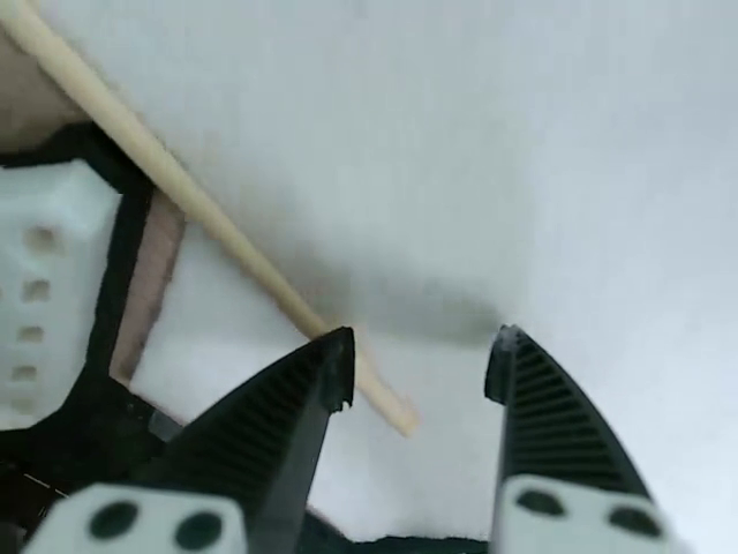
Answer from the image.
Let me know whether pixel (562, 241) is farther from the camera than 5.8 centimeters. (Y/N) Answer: Y.
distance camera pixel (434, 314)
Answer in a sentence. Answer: From the viewpoint of this photo, pixel (434, 314) is 13 centimeters away.
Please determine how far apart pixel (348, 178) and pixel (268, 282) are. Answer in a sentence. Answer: The distance from pixel (348, 178) to pixel (268, 282) is 3 centimeters.
